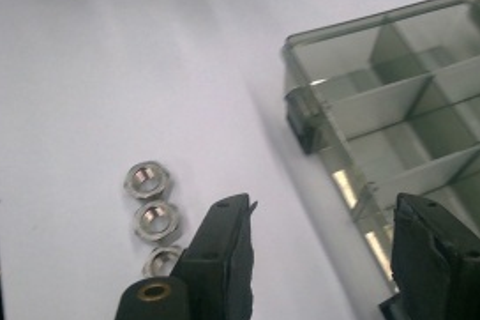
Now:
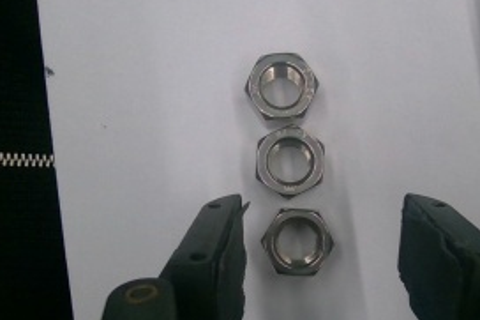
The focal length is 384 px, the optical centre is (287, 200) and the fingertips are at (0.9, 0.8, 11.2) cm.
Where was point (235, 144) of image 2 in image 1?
[122, 220]
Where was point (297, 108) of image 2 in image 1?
[158, 189]
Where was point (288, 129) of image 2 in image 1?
[152, 202]
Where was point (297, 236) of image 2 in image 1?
[165, 265]
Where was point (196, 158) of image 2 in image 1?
[97, 234]
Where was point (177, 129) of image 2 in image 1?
[83, 219]
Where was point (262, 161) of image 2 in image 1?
[138, 223]
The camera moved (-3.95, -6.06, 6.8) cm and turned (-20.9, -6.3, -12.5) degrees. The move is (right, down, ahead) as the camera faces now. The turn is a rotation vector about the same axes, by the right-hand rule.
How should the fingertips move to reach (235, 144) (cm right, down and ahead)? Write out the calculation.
In image 1: (122, 220)
Lens distortion: small
Corrected for the turn = (122, 220) rotated by (20.9, 6.3, 12.5) degrees = (176, 45)
Shift in y = 45 - 144 = -99 px
Pixels from centre = 45 - 200 = -155 px
Depth = (focal length · move down - pixels from centre · move ahead) / shift = (384 · (-6.06) - (-155) · 6.8) / (-99) = (-2327.04 - (-1054)) / (-99) = -1273.04 / (-99) = 12.9 cm
Right of the camera = (x - centre x) · depth / focal length = (235 - 287) · 12.9 / 384 = -1.7 cm
Down from the camera = (y - centre y) · depth / focal length = (144 - 200) · 12.9 / 384 = -1.9 cm
From the fingertips = (right, down, depth) - fingertips = (-1.7, -1.9, 12.9) - (0.9, 0.8, 11.2) = (-2.6, -2.7, 1.7) cm
Would closing now pinch that exact spot? no
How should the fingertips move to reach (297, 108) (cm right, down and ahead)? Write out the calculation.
In image 1: (158, 189)
Lens distortion: small
Corrected for the turn = (158, 189) rotated by (20.9, 6.3, 12.5) degrees = (216, 18)
Shift in y = 18 - 108 = -90 px
Pixels from centre = 18 - 200 = -182 px
Depth = (focal length · move down - pixels from centre · move ahead) / shift = (384 · (-6.06) - (-182) · 6.8) / (-90) = (-2327.04 - (-1237.6)) / (-90) = -1089.44 / (-90) = 12.1 cm
Right of the camera = (x - centre x) · depth / focal length = (297 - 287) · 12.1 / 384 = 0.3 cm
Down from the camera = (y - centre y) · depth / focal length = (108 - 200) · 12.1 / 384 = -2.9 cm
From the fingertips = (right, down, depth) - fingertips = (0.3, -2.9, 12.1) - (0.9, 0.8, 11.2) = (-0.6, -3.7, 0.9) cm
Would closing now pinch that exact spot? no
